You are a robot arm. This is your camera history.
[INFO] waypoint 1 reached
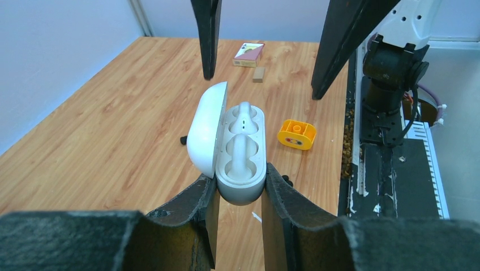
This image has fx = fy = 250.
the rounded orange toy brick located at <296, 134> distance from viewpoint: 41.9 cm
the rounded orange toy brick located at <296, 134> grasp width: 6.5 cm
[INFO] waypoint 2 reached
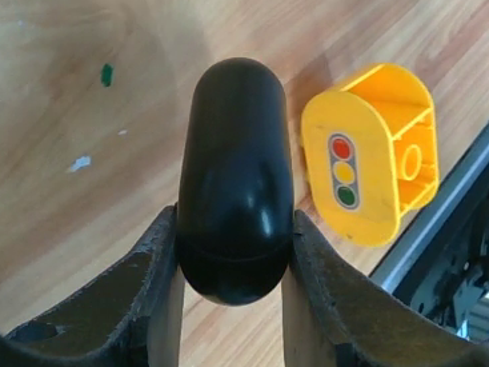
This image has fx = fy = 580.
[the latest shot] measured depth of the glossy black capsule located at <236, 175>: 11.6 cm
